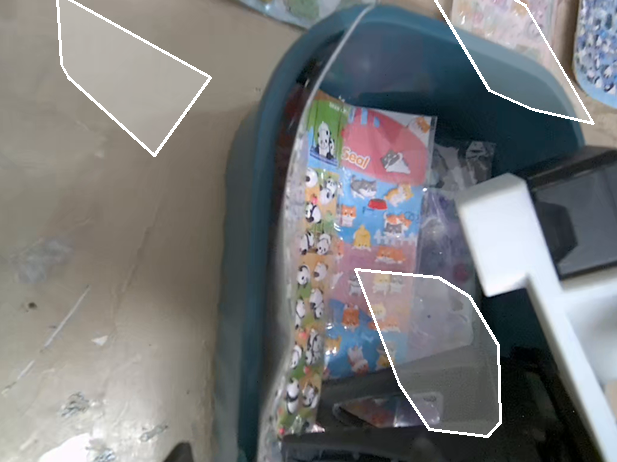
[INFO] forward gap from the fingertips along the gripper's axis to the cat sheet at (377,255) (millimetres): 108
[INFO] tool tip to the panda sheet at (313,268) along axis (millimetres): 92
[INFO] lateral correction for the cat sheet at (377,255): right
